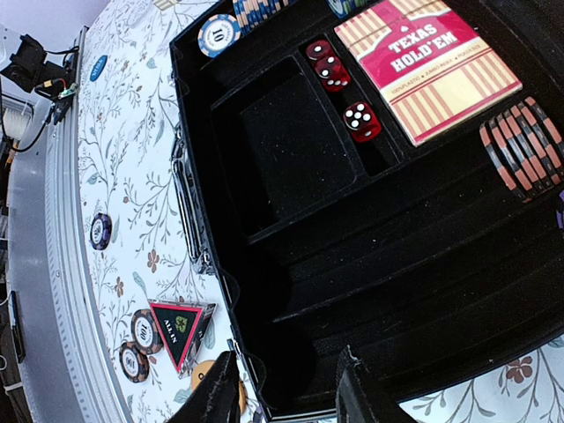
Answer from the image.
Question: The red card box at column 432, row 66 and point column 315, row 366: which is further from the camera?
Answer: point column 315, row 366

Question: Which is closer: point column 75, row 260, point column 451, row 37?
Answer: point column 451, row 37

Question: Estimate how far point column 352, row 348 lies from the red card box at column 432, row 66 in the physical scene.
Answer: 14.8 centimeters

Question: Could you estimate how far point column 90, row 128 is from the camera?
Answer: 35.4 centimeters

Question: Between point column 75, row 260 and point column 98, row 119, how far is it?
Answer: 19.0 centimeters

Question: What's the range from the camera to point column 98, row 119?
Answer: 34.4 centimeters

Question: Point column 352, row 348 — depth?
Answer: 14.0 centimeters

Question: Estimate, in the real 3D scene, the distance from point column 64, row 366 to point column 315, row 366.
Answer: 39.1 centimeters

